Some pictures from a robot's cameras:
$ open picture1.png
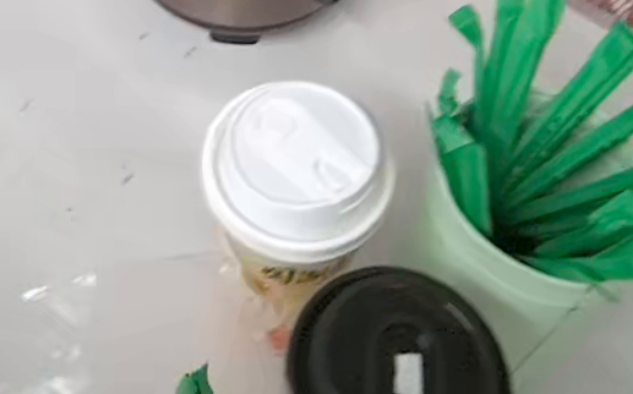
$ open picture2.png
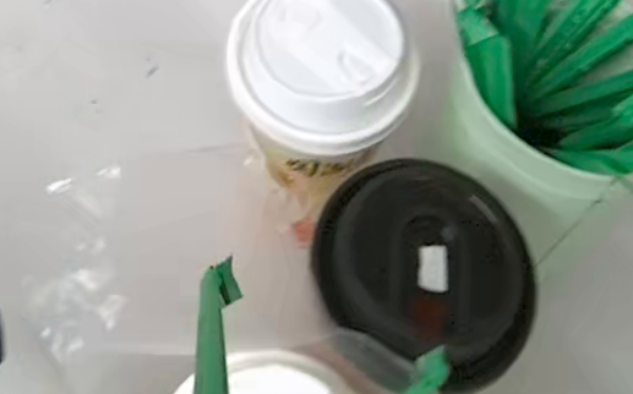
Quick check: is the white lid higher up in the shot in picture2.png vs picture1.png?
yes
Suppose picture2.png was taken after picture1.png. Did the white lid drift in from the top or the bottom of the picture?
the bottom
